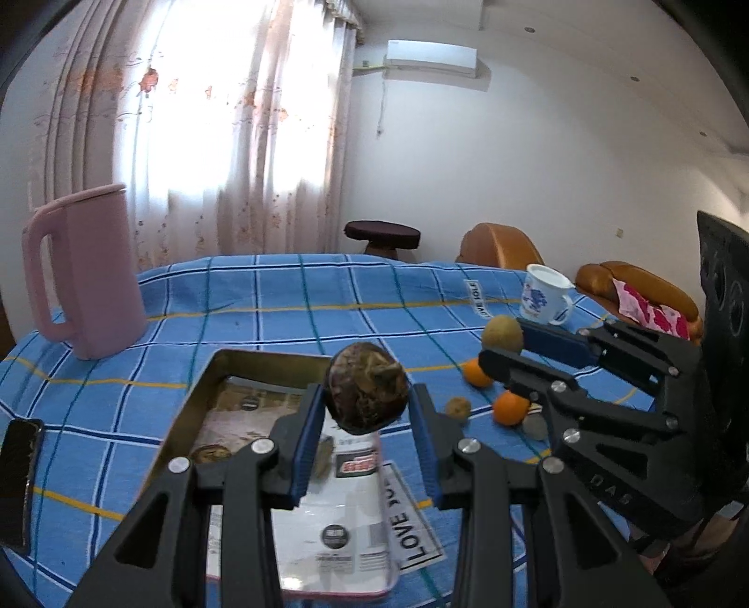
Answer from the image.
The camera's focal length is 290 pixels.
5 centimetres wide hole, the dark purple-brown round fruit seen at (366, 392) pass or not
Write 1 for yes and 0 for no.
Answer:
1
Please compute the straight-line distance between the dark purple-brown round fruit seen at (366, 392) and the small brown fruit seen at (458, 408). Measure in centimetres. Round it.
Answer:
17 centimetres
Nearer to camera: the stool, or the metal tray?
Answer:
The metal tray
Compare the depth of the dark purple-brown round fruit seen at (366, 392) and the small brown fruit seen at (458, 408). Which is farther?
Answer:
The small brown fruit
